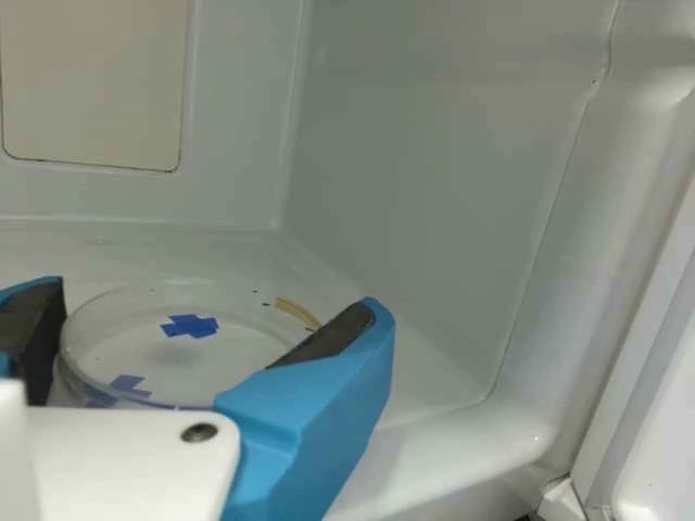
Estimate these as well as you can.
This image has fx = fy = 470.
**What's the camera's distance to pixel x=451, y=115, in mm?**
234 mm from the camera.

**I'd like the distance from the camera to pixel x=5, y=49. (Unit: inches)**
Looks like 10.9 in.

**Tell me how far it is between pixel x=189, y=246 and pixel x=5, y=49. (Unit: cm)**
Around 15.3 cm.

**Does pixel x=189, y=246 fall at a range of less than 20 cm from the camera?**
nope

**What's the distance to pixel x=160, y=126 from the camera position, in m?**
Somewhere near 0.330 m.

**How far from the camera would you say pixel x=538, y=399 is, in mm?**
Approximately 190 mm.

